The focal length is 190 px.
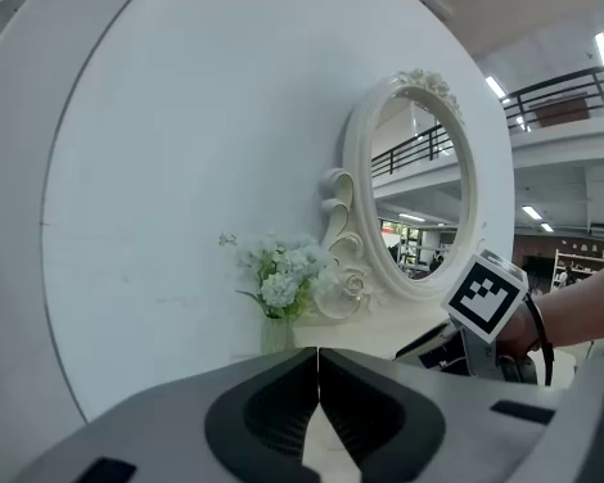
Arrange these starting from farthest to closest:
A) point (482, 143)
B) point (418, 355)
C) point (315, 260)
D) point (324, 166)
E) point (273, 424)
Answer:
point (482, 143), point (324, 166), point (315, 260), point (418, 355), point (273, 424)

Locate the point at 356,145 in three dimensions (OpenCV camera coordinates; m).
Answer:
(0.113, -0.205, 0.384)

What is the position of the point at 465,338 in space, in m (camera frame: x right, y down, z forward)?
(0.163, 0.096, 0.143)

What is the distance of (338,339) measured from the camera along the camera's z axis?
34.0 centimetres

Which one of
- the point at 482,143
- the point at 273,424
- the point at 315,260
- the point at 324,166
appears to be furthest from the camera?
the point at 482,143

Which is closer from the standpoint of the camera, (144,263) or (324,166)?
(144,263)

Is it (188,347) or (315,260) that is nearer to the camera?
(315,260)

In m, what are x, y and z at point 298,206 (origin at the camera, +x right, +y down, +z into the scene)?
(-0.007, -0.077, 0.420)

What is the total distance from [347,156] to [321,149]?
0.063m

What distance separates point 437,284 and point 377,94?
20.92 inches

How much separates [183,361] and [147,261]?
232mm

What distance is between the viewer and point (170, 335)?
352 millimetres

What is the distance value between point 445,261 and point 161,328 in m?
0.804

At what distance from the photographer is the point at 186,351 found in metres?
0.361

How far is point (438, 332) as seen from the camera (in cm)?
20.0

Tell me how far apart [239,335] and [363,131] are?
1.708ft

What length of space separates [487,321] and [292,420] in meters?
0.186

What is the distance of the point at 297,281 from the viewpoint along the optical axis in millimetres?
255

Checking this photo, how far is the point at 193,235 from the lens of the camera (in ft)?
1.196

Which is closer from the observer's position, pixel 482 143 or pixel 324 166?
pixel 324 166

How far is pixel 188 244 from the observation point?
362 millimetres

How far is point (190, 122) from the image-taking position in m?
0.349

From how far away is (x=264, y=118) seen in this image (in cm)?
39.0
